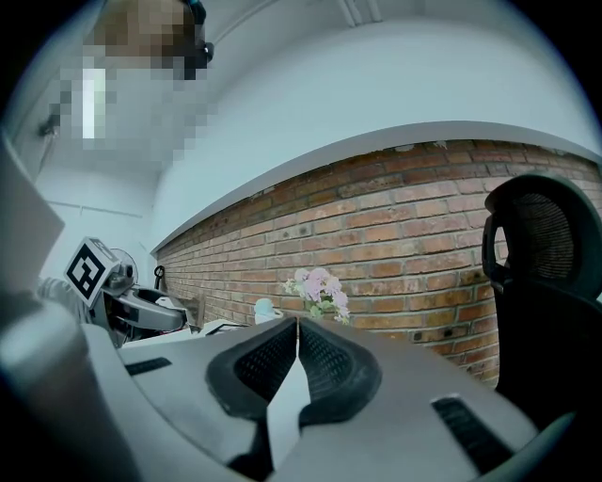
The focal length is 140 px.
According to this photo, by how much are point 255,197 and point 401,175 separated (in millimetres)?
655

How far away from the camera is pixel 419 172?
36.7 cm

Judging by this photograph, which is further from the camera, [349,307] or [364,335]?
[349,307]

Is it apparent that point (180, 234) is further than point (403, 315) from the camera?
Yes

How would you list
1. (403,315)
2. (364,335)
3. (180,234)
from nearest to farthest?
1. (364,335)
2. (403,315)
3. (180,234)

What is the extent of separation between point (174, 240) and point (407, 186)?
6.847 feet

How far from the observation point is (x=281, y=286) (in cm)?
59.1

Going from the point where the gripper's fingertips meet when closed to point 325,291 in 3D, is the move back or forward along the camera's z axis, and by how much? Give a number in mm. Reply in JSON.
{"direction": "forward", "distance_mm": 256}

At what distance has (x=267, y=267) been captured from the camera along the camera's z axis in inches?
24.96

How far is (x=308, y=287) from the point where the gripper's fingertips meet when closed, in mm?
277

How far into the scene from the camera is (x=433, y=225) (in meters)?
0.347

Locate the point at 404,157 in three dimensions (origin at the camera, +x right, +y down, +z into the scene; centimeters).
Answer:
(36.9, -31.0, 39.0)

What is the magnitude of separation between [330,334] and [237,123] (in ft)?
3.182

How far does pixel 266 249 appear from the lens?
0.645m

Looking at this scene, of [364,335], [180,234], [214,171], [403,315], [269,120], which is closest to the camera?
[364,335]

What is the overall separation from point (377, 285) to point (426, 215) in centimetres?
27.7

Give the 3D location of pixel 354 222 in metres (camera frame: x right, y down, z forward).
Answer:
(0.184, -0.078, 0.470)

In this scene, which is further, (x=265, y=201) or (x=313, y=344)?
(x=265, y=201)

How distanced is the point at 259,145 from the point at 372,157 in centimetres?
45.3

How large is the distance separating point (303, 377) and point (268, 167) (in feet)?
2.263

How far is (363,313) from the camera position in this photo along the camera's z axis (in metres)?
0.430

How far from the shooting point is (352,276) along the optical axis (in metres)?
0.460

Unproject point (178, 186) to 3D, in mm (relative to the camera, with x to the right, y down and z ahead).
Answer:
(-1065, -508, 962)

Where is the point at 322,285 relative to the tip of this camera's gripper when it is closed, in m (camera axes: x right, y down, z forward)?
(0.065, 0.057, 0.268)

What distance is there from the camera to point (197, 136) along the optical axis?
2.816ft

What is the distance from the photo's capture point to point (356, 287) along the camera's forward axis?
45.2cm

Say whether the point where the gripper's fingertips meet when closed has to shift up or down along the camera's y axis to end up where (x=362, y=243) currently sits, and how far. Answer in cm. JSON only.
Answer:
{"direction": "up", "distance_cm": 5.9}
